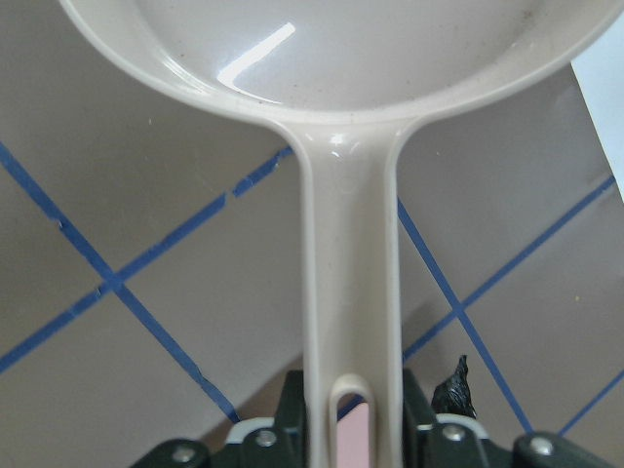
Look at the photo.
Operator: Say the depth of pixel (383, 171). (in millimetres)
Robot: 142 mm.
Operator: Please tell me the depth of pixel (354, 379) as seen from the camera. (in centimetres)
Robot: 14 cm.
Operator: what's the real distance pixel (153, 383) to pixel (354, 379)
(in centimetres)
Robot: 29 cm.
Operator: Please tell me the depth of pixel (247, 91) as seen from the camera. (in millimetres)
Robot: 191 mm.
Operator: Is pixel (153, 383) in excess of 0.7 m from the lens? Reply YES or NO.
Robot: NO.
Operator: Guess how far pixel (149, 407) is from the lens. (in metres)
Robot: 0.38 m.
